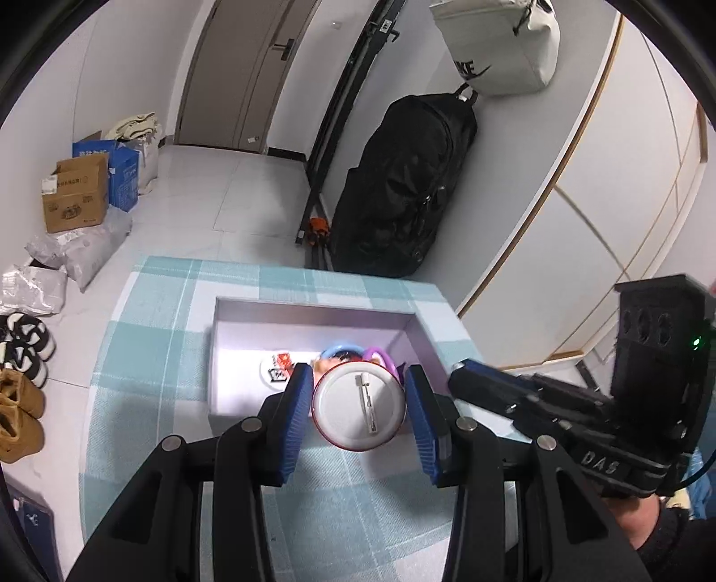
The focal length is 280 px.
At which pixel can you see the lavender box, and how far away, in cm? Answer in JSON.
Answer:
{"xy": [313, 314], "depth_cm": 22.6}

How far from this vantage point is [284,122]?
1885 millimetres

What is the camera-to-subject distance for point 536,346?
828 mm

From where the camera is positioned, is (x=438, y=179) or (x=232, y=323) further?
(x=438, y=179)

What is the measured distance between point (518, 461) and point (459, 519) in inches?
1.15

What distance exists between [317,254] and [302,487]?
101.0 centimetres

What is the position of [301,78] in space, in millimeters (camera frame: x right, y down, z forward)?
(-448, -1822, 1623)

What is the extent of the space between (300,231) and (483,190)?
814mm

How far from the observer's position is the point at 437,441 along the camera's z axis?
0.070m

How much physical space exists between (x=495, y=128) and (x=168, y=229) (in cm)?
118.5

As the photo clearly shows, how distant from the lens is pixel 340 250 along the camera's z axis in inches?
24.76

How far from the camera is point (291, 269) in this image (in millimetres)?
349

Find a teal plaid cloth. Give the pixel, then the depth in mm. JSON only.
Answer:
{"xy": [157, 358], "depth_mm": 187}

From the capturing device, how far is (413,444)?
221mm

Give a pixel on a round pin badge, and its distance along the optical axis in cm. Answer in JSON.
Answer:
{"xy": [359, 406], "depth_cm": 11.5}

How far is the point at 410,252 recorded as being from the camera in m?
0.531

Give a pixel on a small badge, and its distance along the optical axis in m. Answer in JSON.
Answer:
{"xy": [275, 372], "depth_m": 0.224}

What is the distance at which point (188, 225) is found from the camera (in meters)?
1.001

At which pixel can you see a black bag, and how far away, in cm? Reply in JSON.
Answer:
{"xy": [403, 188], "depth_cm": 46.5}

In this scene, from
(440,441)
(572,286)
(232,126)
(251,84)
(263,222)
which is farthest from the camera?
(232,126)

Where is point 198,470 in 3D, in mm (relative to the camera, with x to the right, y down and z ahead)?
(-47, 49, 61)

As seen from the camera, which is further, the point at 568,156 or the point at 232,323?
the point at 568,156
